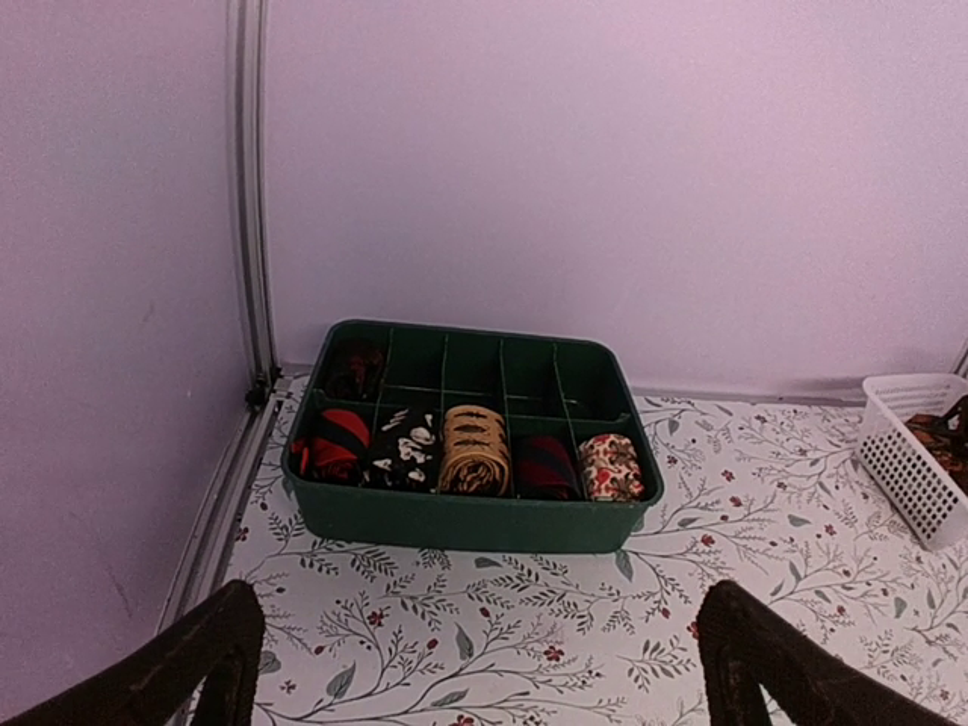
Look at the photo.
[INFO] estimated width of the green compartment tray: 30.5 centimeters.
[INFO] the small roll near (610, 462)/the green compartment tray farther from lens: The green compartment tray.
